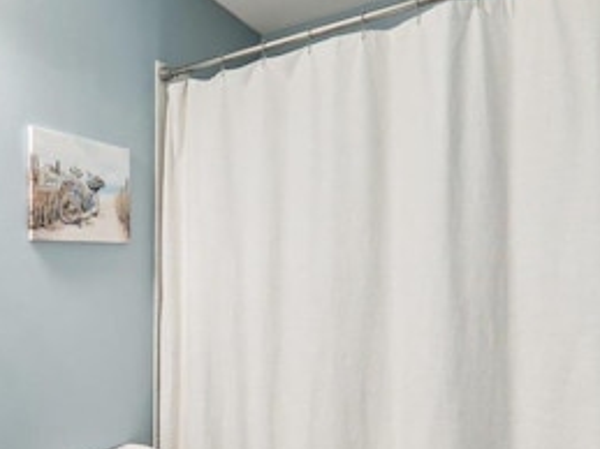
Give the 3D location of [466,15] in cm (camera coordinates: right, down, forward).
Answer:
(33, -47, 142)

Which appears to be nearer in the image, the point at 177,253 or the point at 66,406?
the point at 66,406

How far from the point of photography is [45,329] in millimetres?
1179

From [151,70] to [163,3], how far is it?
0.24m

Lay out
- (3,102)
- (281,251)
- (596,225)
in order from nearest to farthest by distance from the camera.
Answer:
(3,102), (596,225), (281,251)

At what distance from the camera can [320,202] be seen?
151 cm

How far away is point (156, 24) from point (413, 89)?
0.79m

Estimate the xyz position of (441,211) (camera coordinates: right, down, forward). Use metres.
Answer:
(0.28, -0.02, 1.38)

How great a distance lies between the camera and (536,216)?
1347 mm

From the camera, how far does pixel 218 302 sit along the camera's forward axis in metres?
1.59

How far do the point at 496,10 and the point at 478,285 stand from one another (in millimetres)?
618

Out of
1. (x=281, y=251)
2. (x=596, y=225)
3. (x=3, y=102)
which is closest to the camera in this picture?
(x=3, y=102)

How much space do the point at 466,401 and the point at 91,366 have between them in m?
0.91

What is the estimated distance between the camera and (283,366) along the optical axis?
4.93 feet

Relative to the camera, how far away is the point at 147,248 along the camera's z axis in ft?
5.23

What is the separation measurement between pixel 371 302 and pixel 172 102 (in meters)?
0.84

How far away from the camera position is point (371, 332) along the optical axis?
1475mm

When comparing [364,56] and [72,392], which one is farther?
[364,56]

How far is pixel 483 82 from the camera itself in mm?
1395

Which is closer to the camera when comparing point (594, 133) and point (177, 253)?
point (594, 133)

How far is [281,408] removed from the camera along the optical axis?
59.1 inches

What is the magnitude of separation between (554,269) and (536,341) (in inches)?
6.1

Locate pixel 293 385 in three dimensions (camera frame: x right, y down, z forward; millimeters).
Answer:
(-45, 441, 1492)
